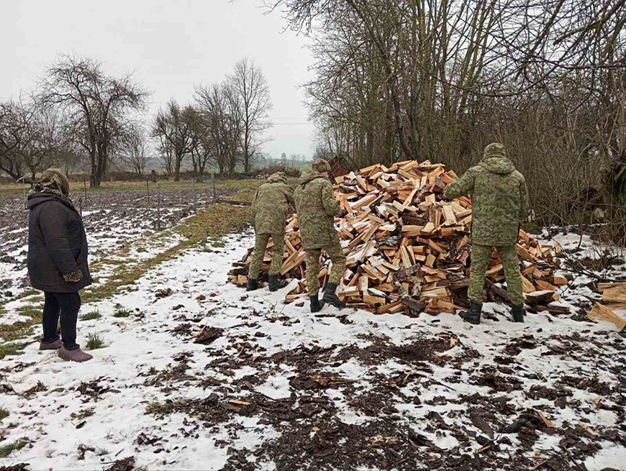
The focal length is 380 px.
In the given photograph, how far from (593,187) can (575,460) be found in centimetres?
679

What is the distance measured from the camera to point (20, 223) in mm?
12633

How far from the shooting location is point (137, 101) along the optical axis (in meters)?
31.1

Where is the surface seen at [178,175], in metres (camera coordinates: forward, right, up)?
(42.75, -14.99, 6.67)

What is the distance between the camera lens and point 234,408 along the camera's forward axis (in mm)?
3080

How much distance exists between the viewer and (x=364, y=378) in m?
3.52

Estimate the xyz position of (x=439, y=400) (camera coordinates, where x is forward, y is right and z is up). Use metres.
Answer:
(3.15, 1.05, -1.36)

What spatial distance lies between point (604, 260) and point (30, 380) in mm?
7882

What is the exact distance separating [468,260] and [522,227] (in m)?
4.45

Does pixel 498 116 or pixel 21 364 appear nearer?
pixel 21 364

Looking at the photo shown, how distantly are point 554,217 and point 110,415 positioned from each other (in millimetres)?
9554

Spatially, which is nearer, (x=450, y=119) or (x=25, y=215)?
(x=450, y=119)

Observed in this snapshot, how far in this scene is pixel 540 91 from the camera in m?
4.71

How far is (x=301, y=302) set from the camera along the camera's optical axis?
5535 mm

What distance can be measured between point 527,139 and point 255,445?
8898mm

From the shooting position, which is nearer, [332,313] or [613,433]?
[613,433]

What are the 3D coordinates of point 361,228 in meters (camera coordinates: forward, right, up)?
(6.50, 0.82, 0.12)

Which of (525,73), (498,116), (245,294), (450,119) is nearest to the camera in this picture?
(525,73)

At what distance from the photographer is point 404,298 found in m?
5.21

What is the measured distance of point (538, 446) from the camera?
2600 millimetres

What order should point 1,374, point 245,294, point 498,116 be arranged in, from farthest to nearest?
point 498,116, point 245,294, point 1,374

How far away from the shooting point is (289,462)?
2.49 m

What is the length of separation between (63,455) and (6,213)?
17.2m
